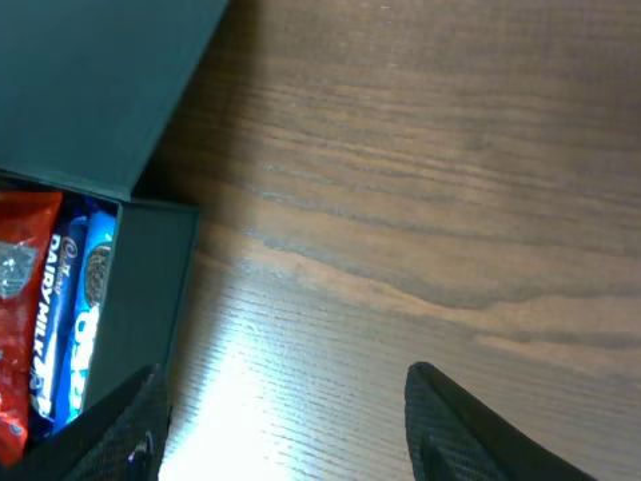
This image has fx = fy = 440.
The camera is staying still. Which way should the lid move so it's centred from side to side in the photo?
right
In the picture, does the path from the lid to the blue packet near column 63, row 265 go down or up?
down
